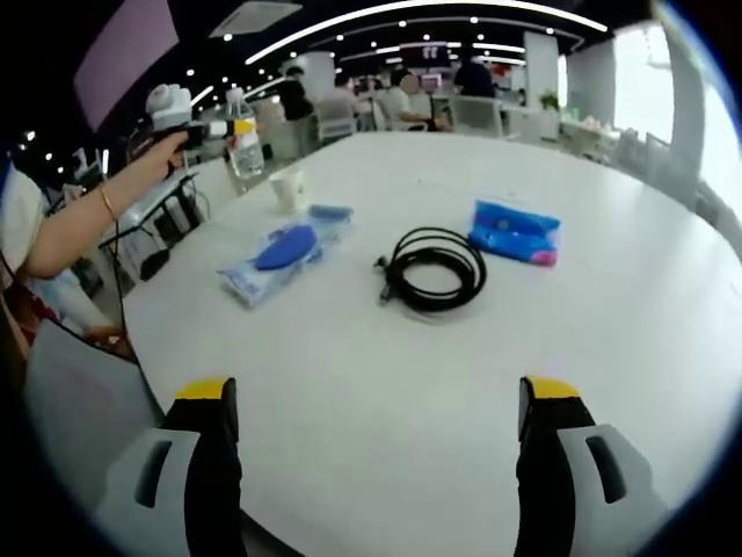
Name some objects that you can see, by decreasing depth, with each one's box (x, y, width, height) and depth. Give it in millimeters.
- white office chair: [315, 99, 42, 44], 2547 mm
- green potted plant: [539, 89, 21, 53], 1950 mm
- white office chair: [507, 108, 34, 37], 1936 mm
- white office chair: [449, 95, 54, 42], 1569 mm
- white paper cup: [269, 171, 38, 43], 423 mm
- blue brush in packaging: [217, 204, 137, 104], 339 mm
- blue brush in packaging: [468, 201, 92, 65], 306 mm
- coiled black cable: [374, 227, 113, 85], 278 mm

